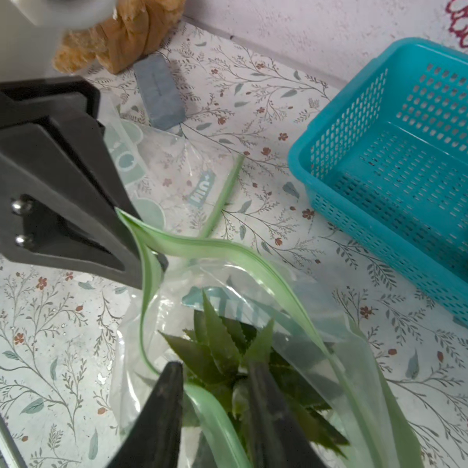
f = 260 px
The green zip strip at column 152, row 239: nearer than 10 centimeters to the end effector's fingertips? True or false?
True.
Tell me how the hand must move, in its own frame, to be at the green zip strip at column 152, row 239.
Left 2.9 centimeters, up 3.2 centimeters, forward 4.0 centimeters.
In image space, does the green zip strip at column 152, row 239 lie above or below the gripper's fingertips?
Above.
